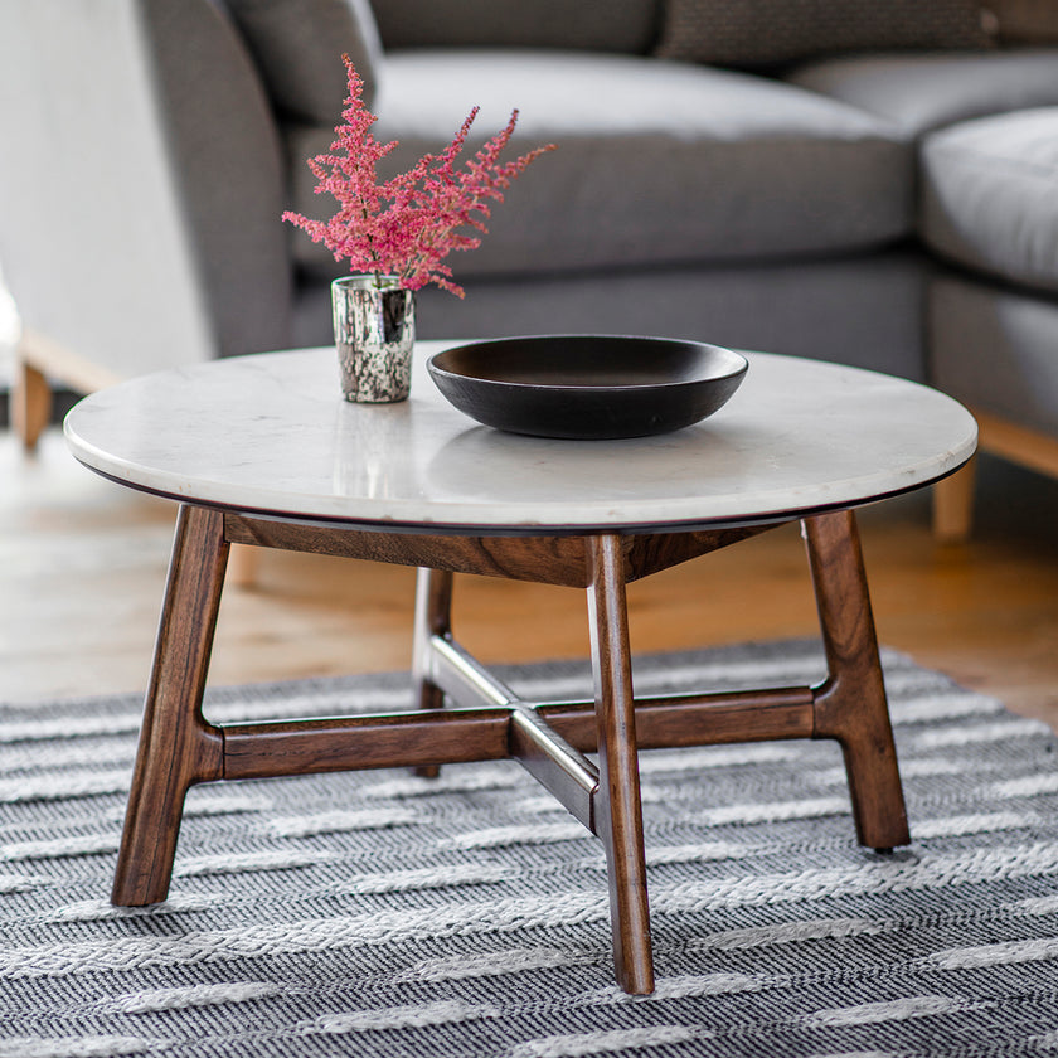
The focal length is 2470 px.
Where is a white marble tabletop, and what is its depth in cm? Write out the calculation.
Location: (513, 474)
Endpoints: (72, 442), (966, 455)
Size in pixels = √((966 - 72)² + (455 - 442)²) = 894 px
Physical size ≈ 74.8 cm
Distance from the camera = focal length × physical size / size in pixels = 2470 × 74.8 / 894 = 206.7 cm
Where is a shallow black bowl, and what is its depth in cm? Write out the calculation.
Location: (587, 383)
Endpoints: (433, 381), (738, 383)
Size in pixels = √((738 - 433)² + (383 - 381)²) = 305 px
Physical size ≈ 26.2 cm
Distance from the camera = focal length × physical size / size in pixels = 2470 × 26.2 / 305 = 212.2 cm
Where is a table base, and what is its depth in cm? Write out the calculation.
Location: (496, 707)
Endpoints: (150, 694), (881, 694)
Size in pixels = 881 - 150 = 731 px
Physical size ≈ 65.1 cm
Distance from the camera = focal length × physical size / size in pixels = 2470 × 65.1 / 731 = 220.0 cm
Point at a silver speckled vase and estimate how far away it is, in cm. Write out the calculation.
Location: (374, 338)
Endpoints: (368, 275), (379, 403)
Size in pixels = √((379 - 368)² + (403 - 275)²) = 128 px
Physical size ≈ 11.7 cm
Distance from the camera = focal length × physical size / size in pixels = 2470 × 11.7 / 128 = 225.8 cm
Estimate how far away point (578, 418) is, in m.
2.073
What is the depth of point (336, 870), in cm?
232.2
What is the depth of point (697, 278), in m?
3.397
